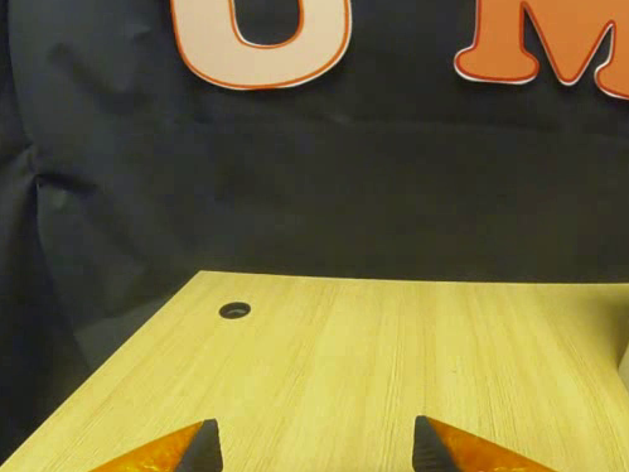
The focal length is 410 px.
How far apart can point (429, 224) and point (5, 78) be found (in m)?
0.731

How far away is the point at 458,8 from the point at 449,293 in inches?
19.75

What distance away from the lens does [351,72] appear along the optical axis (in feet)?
1.671

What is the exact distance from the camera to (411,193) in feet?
1.910

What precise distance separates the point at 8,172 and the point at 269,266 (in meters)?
0.484

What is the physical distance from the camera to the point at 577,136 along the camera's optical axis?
0.486 m

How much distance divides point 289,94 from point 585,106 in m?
0.432

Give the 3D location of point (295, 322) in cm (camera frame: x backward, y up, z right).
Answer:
(-59.8, -14.8, -2.9)

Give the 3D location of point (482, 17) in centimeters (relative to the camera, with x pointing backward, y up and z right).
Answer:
(-43.0, 33.2, 22.0)

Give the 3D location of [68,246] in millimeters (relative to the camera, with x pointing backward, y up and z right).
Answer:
(-593, -16, -415)

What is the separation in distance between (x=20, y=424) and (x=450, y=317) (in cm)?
75.5

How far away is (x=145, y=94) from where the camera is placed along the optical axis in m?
0.573

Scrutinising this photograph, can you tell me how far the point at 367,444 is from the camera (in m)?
0.375

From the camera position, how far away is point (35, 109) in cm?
50.6

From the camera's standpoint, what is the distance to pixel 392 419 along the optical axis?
1.338 feet

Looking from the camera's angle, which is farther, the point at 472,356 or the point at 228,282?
the point at 228,282

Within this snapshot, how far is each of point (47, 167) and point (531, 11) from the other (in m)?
0.765

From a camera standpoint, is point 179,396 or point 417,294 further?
point 417,294

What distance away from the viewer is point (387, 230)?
0.618m

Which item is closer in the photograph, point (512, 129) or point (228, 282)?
point (512, 129)

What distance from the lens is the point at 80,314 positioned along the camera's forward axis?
629 mm
